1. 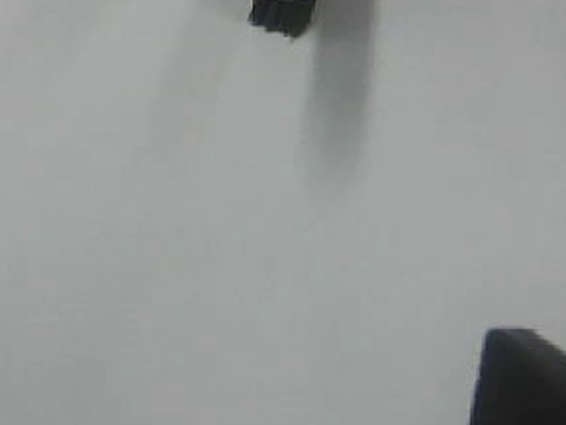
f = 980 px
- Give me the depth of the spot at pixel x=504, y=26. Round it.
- Approximately 59 centimetres.
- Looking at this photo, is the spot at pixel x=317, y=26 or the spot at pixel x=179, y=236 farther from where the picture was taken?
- The spot at pixel x=317, y=26.
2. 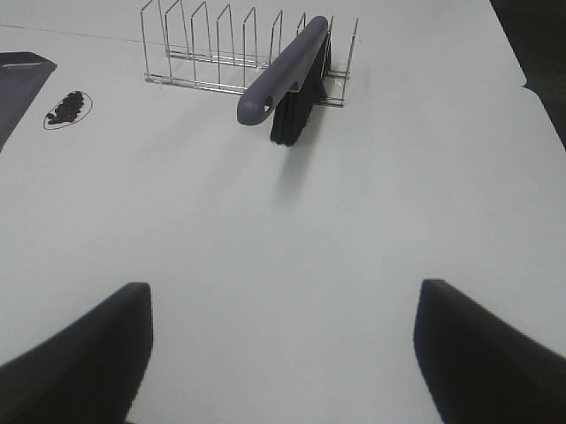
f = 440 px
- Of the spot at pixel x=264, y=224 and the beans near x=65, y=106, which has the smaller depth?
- The spot at pixel x=264, y=224.
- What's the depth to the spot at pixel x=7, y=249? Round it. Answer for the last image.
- Approximately 43 centimetres.
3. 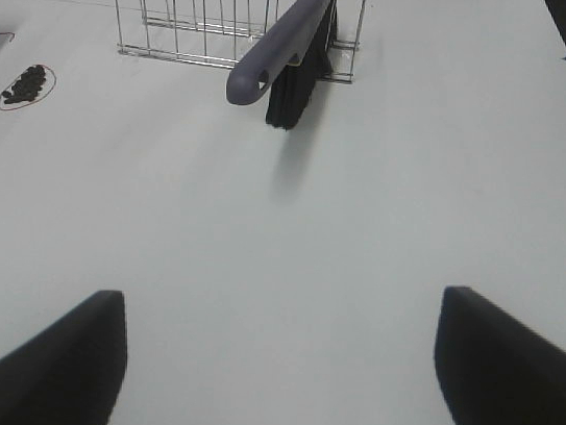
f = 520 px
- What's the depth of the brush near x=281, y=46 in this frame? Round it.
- Approximately 45 centimetres.
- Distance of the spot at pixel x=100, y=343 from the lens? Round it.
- Approximately 10 centimetres.
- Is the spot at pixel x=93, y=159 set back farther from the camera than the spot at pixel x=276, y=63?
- Yes.
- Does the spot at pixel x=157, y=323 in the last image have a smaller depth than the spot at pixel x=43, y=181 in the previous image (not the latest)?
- Yes.
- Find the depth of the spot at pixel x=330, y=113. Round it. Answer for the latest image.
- Approximately 59 centimetres.
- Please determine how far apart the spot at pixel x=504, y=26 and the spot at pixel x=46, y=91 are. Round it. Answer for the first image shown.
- Approximately 27 centimetres.
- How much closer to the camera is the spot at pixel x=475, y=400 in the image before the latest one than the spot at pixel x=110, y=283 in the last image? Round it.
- 33 centimetres.
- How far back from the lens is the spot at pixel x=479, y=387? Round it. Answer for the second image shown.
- Approximately 9 centimetres.
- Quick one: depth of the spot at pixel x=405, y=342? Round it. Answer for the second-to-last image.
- Approximately 39 centimetres.
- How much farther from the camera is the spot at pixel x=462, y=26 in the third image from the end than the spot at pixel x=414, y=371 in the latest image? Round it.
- 20 centimetres.
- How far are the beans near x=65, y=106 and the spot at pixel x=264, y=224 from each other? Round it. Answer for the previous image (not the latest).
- Approximately 34 centimetres.
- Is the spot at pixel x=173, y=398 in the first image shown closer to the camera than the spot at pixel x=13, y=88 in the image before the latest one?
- Yes.
